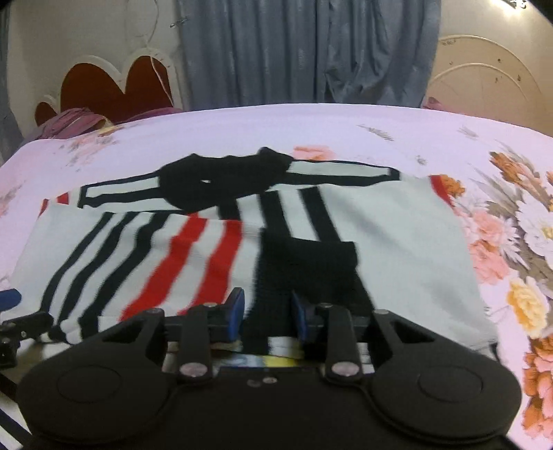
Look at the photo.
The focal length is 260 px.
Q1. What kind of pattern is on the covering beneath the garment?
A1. A floral pattern

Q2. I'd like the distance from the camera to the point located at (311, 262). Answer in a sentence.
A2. Along the camera's viewing axis, the point located at (311, 262) is 17.6 centimetres out.

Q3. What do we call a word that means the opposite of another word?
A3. An antonym

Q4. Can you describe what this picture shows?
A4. A white shirt with black and red stripes lies partly folded on a floral-covered surface, with a black gripper in the foreground and a grey curtain behind.

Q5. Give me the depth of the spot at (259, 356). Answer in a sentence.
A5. The estimated depth of the spot at (259, 356) from the camera is 13.9 centimetres.

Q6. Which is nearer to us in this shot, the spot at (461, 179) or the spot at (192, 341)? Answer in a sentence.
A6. The spot at (461, 179) and the spot at (192, 341) differ in depth, and the closer of them is the spot at (192, 341).

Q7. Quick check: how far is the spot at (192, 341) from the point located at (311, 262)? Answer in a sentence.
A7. The distance of the spot at (192, 341) from the point located at (311, 262) is about 11.8 centimetres.

